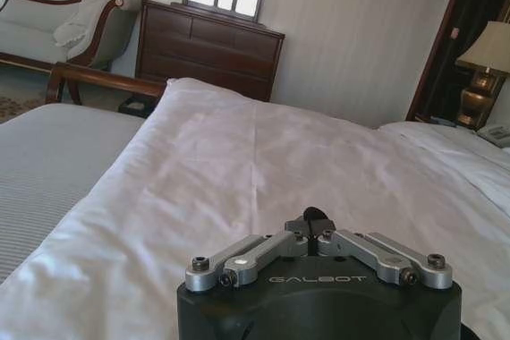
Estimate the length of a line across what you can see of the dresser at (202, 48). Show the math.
Actual size ≈ 111.5 cm
Edge pixels: (140, 37), (277, 62)
Size in the image = sqrt((277 - 140)^2 + (62 - 37)^2) = 139 px
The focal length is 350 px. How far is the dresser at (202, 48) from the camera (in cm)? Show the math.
Distance from the camera = focal length * actual size / size in the image = 350 * 111.5 / 139 = 280.8 cm
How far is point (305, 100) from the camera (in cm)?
361.0
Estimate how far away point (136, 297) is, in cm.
42.6
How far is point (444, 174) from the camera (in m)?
1.224
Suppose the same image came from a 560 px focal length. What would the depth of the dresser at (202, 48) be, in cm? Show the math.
Distance from the camera = focal length * actual size / size in the image = 560 * 111.5 / 139 = 449.2 cm
